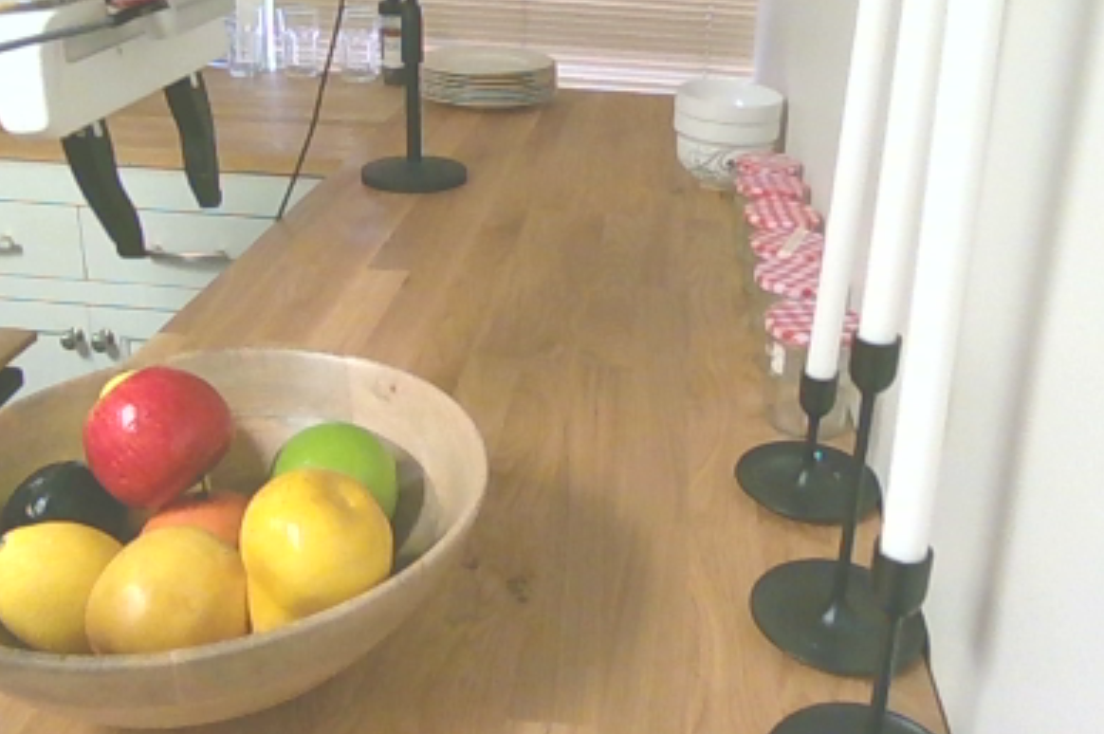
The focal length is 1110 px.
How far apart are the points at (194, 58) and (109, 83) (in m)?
0.089
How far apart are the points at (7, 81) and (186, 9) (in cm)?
15.7
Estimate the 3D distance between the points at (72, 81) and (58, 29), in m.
0.031
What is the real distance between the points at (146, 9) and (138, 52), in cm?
3.2
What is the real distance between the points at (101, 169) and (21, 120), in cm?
6.3
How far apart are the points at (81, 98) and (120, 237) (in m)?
0.103
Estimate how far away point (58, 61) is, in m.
0.658
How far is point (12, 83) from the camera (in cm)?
64.3
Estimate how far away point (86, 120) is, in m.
0.688
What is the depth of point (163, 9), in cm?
75.2
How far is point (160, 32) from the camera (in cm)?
74.5
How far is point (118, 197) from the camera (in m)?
0.714
